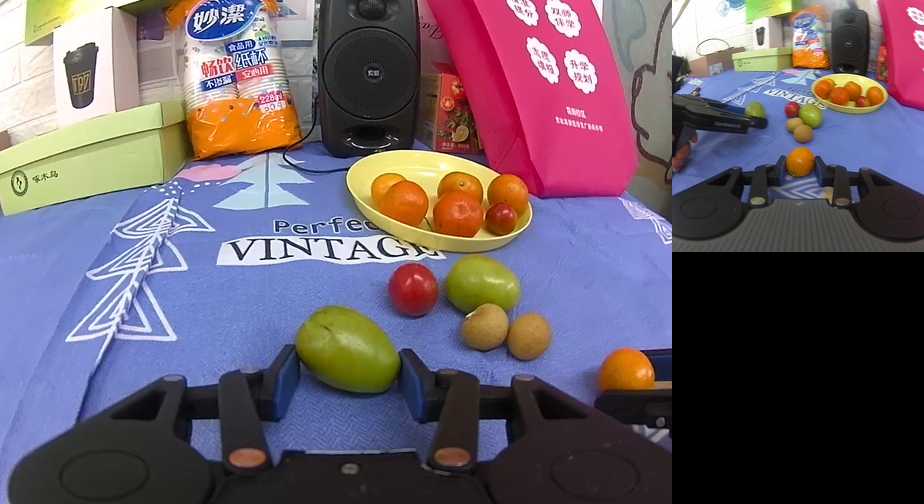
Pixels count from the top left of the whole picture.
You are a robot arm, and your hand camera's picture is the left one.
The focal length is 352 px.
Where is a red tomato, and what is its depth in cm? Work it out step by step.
Pixel: (413, 288)
Endpoints: (412, 263), (412, 316)
Size in the image = 316 - 263 = 53 px
True size: about 3.2 cm
Depth = focal length * true size / size in the image = 352 * 3.2 / 53 = 21.3 cm
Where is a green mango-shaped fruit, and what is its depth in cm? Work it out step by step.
Pixel: (348, 348)
Endpoints: (309, 316), (388, 389)
Size in the image = sqrt((388 - 309)^2 + (389 - 316)^2) = 108 px
True size: about 4.4 cm
Depth = focal length * true size / size in the image = 352 * 4.4 / 108 = 14.3 cm
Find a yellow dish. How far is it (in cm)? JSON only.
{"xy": [429, 240], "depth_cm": 26.2}
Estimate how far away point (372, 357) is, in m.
0.132
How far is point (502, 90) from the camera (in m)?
0.326
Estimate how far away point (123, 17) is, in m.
0.289
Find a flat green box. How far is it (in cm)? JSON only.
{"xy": [87, 158], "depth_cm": 30.5}
